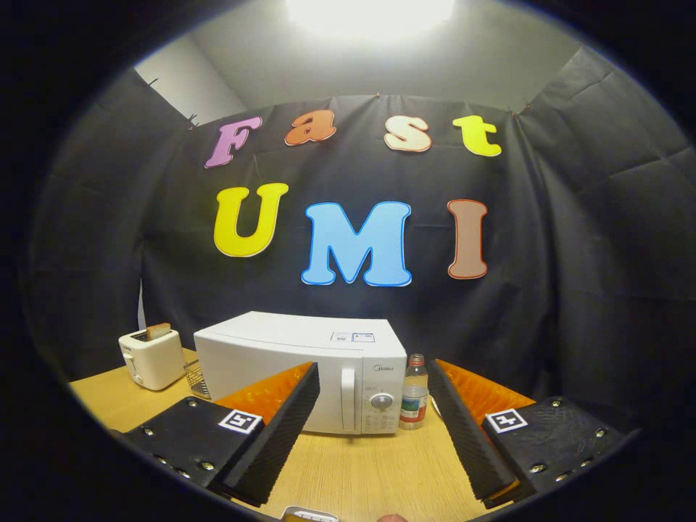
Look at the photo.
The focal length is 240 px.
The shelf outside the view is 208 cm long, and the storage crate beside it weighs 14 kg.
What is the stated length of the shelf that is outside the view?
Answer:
The stated length of the shelf is 208 cm.
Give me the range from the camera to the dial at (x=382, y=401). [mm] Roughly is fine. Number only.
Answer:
318
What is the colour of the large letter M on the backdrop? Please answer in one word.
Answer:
Blue
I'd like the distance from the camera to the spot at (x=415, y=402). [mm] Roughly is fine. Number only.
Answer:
348
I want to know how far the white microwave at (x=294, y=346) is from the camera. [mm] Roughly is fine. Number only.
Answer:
348
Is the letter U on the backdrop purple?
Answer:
No, the letter U is yellow.
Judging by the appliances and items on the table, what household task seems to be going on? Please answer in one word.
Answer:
Cooking
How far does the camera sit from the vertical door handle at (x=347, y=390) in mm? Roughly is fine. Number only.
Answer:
307
